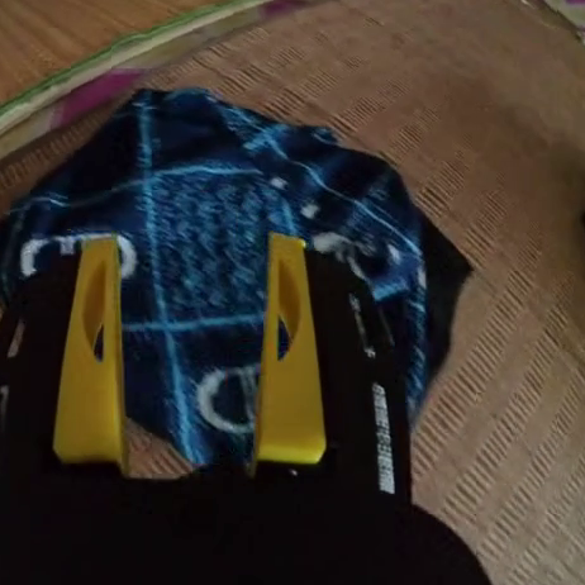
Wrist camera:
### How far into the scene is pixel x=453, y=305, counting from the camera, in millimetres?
350

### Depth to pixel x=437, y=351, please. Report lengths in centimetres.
33.0

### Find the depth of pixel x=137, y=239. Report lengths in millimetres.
259

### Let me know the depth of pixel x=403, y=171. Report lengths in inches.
15.9

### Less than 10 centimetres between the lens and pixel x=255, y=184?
No.

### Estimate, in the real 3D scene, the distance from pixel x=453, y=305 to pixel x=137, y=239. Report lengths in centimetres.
30.3

